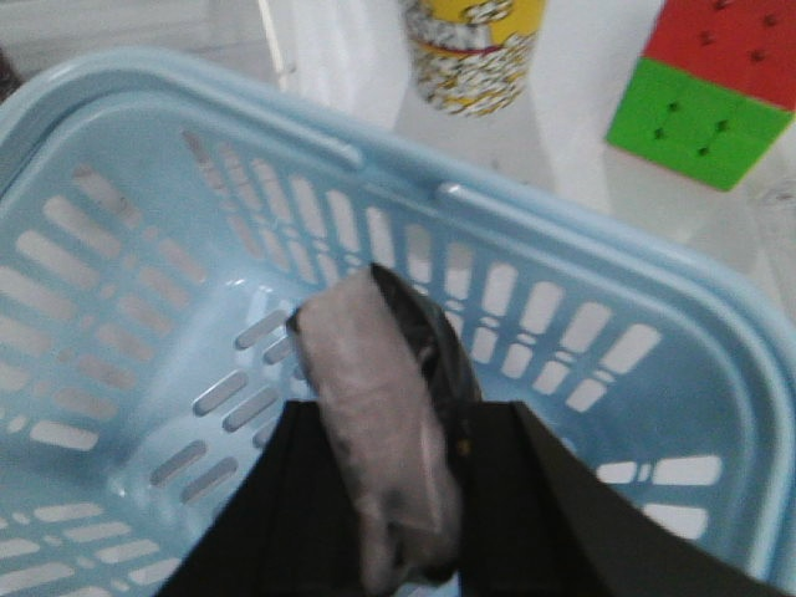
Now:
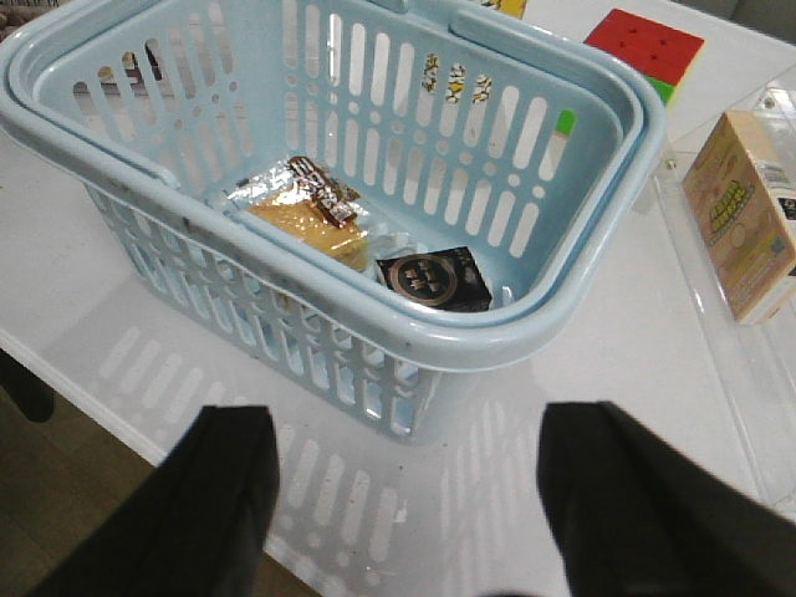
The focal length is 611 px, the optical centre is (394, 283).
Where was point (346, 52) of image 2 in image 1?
[291, 198]
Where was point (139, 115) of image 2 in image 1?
[16, 361]
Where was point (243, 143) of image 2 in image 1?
[188, 280]
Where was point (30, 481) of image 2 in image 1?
hidden
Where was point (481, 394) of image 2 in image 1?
out of view
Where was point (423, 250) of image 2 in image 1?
hidden
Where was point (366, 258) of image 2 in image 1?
hidden
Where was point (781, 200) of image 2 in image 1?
out of view
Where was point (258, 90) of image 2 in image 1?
[186, 222]
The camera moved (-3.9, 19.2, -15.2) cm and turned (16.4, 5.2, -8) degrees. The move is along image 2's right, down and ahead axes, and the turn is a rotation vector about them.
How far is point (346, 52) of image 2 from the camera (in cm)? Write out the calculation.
Same point in image 1: (291, 198)
Lens distortion: small
Corrected for the turn = (291, 198) rotated by (-16.4, -5.2, 8) degrees = (234, 356)
Disparity in y = 356 − 52 = 304 px
Pixels from centre = 356 − 283 = 73 px
Depth = (focal length × move down − pixels from centre × move ahead) / disparity = (611 × 19.2 − 73 × (-15.2)) / 304 = (11731.2 − (-1109.6)) / 304 = 12840.8 / 304 = 42.2 cm
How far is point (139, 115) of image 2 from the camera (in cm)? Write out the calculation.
Same point in image 1: (16, 361)
Lens distortion: small
Corrected for the turn = (16, 361) rotated by (-16.4, -5.2, 8) degrees = (-119, 495)
Disparity in y = 495 − 115 = 380 px
Pixels from centre = 495 − 283 = 212 px
Depth = (focal length × move down − pixels from centre × move ahead) / disparity = (611 × 19.2 − 212 × (-15.2)) / 380 = (11731.2 − (-3222.4)) / 380 = 14953.6 / 380 = 39.4 cm
